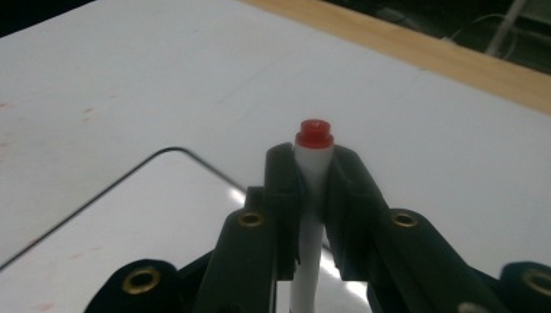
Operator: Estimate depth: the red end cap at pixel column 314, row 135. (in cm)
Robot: 9.5 cm
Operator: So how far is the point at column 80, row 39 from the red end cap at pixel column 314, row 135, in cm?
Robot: 35.7 cm
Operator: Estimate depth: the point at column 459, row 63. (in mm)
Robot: 330 mm
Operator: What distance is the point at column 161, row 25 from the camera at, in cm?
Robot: 36.2 cm
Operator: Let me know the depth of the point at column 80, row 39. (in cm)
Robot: 34.6 cm
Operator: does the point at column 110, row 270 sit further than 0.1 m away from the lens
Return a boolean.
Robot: True
